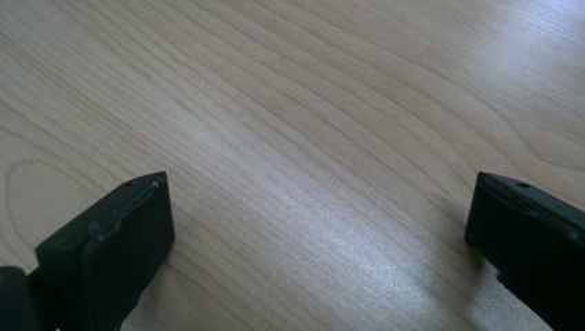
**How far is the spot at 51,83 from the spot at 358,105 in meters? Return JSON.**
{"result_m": 0.13}

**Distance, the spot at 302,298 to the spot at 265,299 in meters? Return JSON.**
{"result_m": 0.01}

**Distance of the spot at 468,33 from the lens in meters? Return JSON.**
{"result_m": 0.14}

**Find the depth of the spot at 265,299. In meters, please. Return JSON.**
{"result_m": 0.09}

